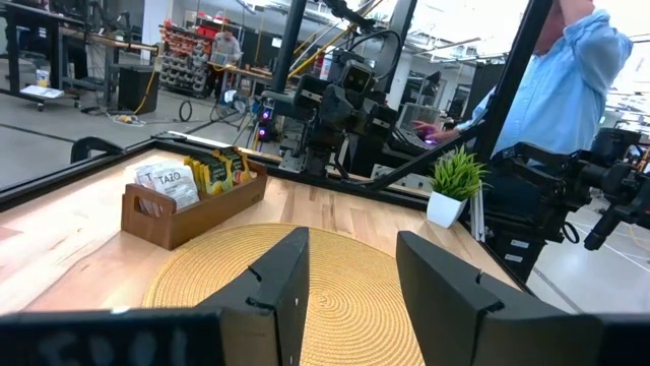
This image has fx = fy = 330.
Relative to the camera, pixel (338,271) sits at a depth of 36.1 centimetres.
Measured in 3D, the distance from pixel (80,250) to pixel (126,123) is 294.7 centimetres.
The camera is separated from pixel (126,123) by 277.1 centimetres.
